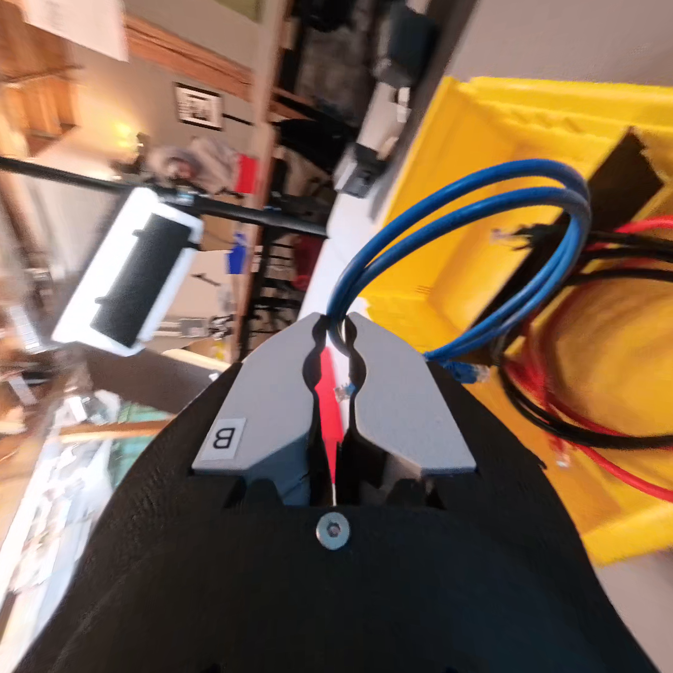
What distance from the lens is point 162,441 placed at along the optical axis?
0.227 feet

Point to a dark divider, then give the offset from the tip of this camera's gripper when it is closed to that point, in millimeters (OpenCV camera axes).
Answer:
(626, 178), offset (172, -84, 23)

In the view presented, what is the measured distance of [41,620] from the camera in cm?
374.5

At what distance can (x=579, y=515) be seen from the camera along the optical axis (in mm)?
185

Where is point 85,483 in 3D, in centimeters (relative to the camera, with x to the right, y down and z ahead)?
(-415.5, 243.5, 466.5)

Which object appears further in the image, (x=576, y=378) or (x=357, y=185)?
(x=357, y=185)

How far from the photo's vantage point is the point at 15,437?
3.822 metres

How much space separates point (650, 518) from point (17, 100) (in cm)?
682.7

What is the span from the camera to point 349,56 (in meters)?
2.204

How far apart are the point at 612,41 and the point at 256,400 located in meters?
0.366

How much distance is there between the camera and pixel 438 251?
332 millimetres

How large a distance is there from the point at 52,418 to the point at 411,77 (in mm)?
5435

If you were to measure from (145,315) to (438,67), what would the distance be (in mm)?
570

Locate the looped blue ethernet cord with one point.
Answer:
(473, 233)

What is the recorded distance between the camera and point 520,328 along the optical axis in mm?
243

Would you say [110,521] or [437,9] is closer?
[110,521]

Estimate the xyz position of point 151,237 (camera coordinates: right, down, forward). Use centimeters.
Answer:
(-30.4, -16.2, 46.4)

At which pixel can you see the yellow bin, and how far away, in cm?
(473, 120), 25.0 cm

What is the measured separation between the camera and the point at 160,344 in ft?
12.594
